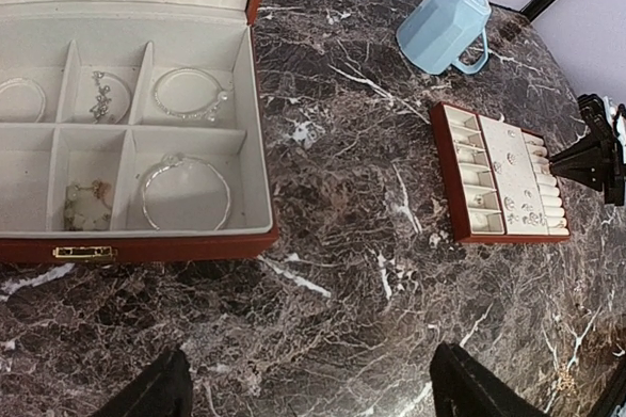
which direction should the robot hand go, and how much, to face the light-blue mug straight on
In millimetres, please. Return JSON. Use signs: + is right and down.
Answer:
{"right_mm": 163, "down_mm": -107}
What is the forward (approach-axis) distance from the jaw tips to the light-blue mug (millimetres)? Return JSON.
Answer:
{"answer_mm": 339}
What left-right shift would put the TCP in line with the wooden box at (x=503, y=197) (millimetres)? Return JSON. Count right as positive.
Answer:
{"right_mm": 215}
